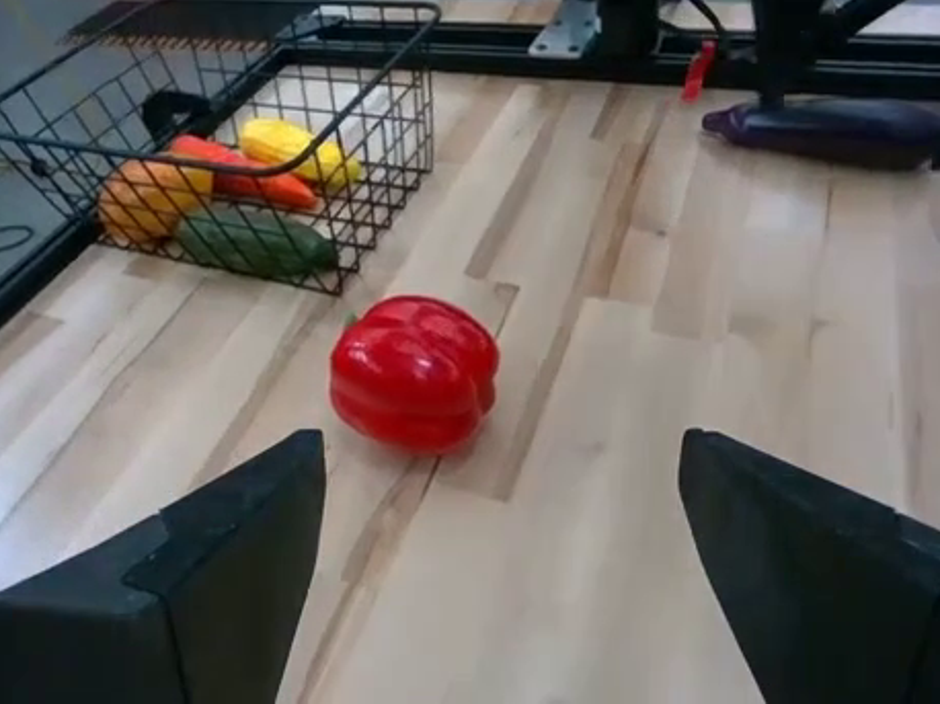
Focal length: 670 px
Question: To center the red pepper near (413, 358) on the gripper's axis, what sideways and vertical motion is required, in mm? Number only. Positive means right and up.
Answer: (-26, -64)

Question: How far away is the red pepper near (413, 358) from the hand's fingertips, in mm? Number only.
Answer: 218

